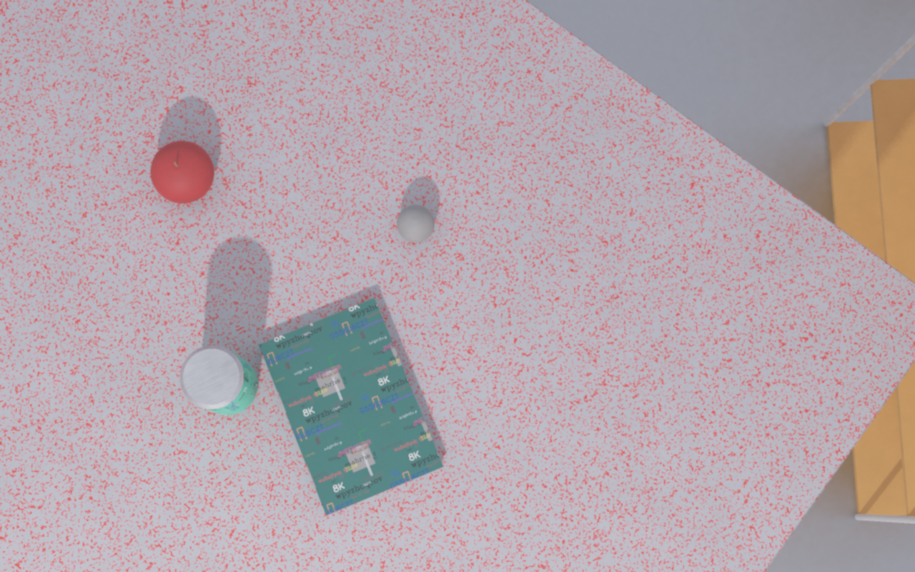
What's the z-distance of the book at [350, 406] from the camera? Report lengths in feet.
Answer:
5.1 feet
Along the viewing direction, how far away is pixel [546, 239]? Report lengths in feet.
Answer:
5.3 feet
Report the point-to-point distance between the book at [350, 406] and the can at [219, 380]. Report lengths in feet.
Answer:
0.5 feet
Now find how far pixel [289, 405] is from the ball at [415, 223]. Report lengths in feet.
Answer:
0.8 feet
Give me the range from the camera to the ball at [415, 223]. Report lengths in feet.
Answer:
5.1 feet
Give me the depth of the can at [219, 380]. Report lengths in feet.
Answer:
4.8 feet
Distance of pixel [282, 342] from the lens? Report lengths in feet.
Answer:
5.1 feet
